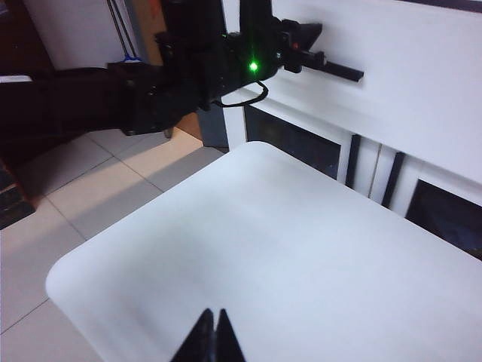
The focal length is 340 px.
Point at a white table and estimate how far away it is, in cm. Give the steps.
Location: (286, 257)
Opposite edges: (69, 251), (465, 251)
Span in the image = 465 − 69 = 396 px
Actual span ≈ 60.5 cm
Distance from the camera = focal length × actual span ÷ span in the image = 340 × 60.5 ÷ 396 = 51.9 cm
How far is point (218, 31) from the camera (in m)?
0.346
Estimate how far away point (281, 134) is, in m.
0.736
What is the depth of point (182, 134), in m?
2.168
